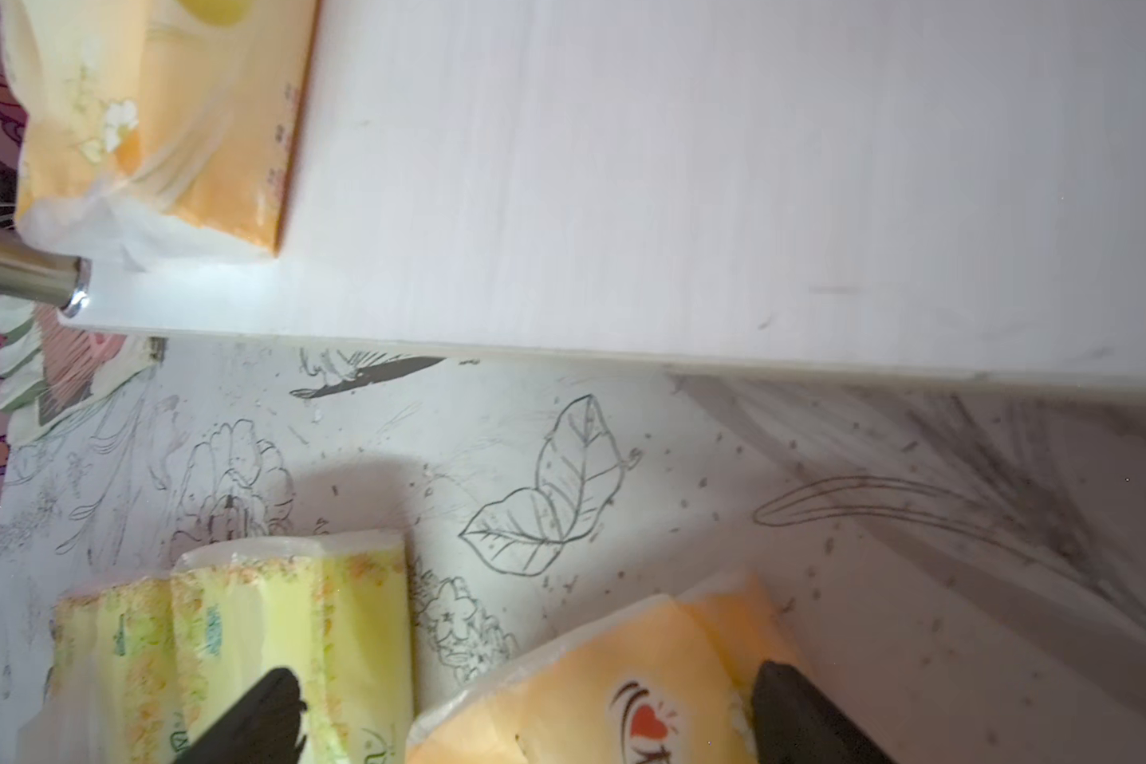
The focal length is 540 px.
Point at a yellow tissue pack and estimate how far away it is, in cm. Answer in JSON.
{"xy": [155, 21], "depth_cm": 12.4}
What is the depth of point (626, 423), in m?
0.160
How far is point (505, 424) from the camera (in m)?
0.184
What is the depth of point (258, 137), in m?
0.145
